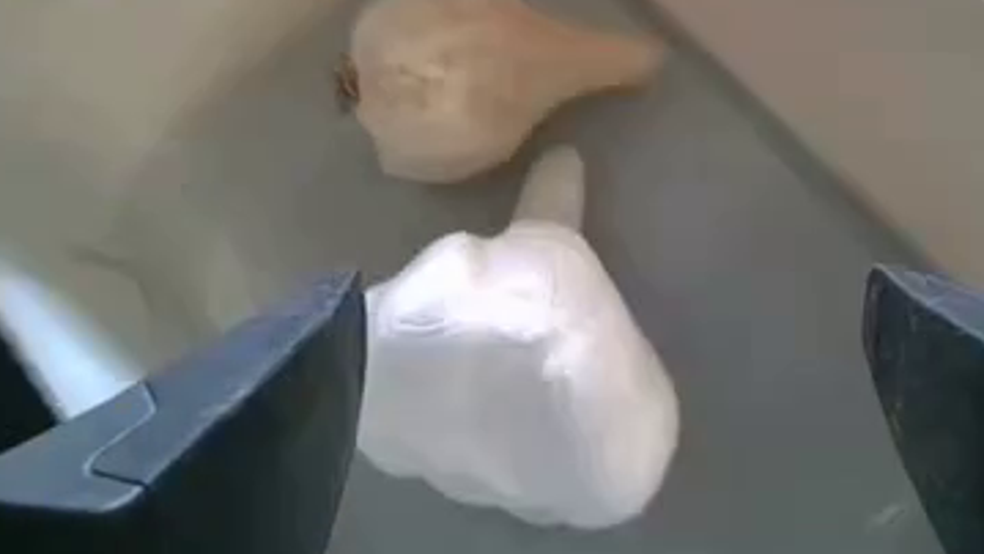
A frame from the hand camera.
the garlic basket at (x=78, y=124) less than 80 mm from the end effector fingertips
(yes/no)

No

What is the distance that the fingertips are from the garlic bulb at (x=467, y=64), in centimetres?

It measures 7.7 cm.

